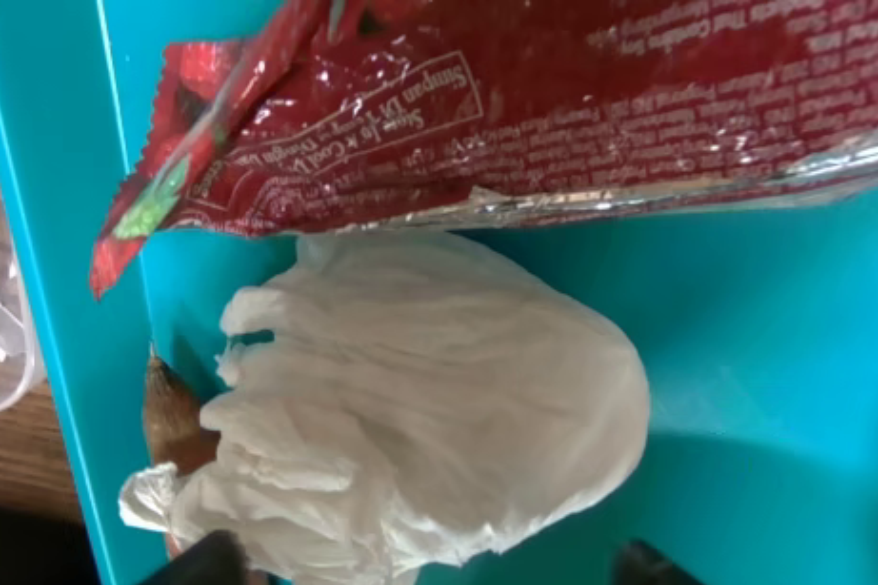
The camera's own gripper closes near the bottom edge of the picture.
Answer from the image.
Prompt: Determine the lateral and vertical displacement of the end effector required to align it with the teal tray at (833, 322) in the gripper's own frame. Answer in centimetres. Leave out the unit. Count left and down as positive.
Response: (-6.6, -3.2)

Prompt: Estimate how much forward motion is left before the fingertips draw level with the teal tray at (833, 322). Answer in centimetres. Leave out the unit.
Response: 2.0

